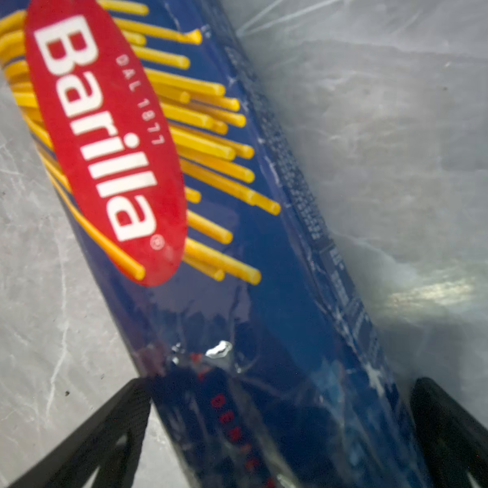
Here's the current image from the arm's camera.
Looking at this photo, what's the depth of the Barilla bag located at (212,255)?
roughly 7.0 cm
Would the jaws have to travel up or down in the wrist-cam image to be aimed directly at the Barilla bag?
up
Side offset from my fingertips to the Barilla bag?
1.9 cm left
